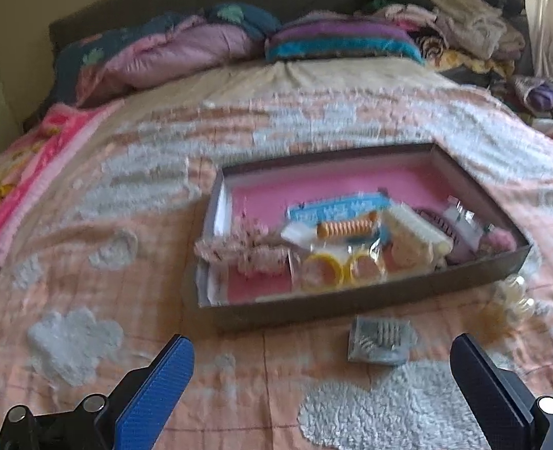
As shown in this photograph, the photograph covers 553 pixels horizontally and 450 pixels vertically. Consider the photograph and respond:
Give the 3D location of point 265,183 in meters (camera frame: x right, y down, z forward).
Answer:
(-0.014, -0.055, 0.416)

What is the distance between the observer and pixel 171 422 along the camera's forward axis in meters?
0.195

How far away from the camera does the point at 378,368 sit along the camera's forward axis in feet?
0.685

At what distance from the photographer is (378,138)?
0.496 meters

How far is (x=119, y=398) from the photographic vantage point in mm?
71

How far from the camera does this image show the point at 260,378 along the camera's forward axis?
215 mm

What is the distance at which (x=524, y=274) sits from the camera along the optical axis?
241mm

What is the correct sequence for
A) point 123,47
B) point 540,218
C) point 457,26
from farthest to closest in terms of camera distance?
point 457,26 > point 123,47 > point 540,218

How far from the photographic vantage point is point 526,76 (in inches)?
46.94

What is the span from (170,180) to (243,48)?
972mm

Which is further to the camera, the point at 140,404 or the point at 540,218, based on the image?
the point at 540,218

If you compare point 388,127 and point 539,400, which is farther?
point 388,127

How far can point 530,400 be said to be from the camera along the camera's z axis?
0.176 feet

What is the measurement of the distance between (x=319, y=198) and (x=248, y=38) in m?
1.093

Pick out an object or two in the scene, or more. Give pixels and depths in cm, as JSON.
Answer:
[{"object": "pink-lined tray", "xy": [475, 279], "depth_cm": 23.6}, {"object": "quilt", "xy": [372, 438], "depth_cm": 17.0}, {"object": "small packet", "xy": [380, 339], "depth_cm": 20.6}]

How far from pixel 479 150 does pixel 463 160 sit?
0.071 meters

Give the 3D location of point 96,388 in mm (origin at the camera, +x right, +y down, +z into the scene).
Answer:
(-164, 135, 216)

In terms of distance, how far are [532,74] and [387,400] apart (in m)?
1.961
